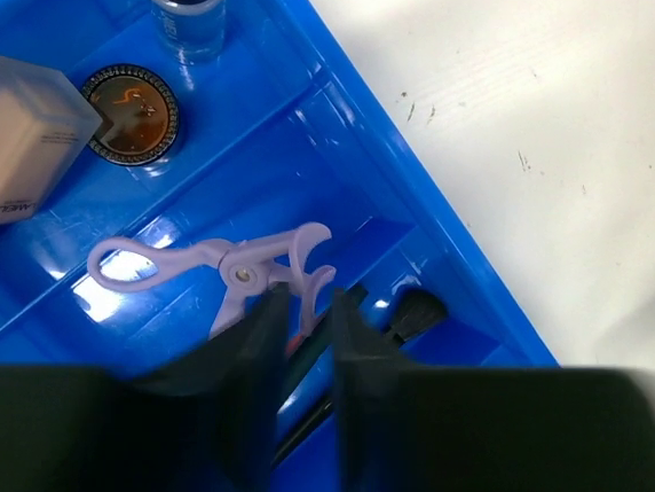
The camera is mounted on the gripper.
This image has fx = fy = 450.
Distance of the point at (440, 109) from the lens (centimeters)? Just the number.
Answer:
27.8
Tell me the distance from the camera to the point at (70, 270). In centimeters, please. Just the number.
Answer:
22.9
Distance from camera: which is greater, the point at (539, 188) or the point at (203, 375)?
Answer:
point at (539, 188)
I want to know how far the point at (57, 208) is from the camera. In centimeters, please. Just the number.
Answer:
22.5
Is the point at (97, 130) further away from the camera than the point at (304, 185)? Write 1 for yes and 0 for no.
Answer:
0
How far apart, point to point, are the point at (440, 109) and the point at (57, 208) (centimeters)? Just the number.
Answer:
22.3
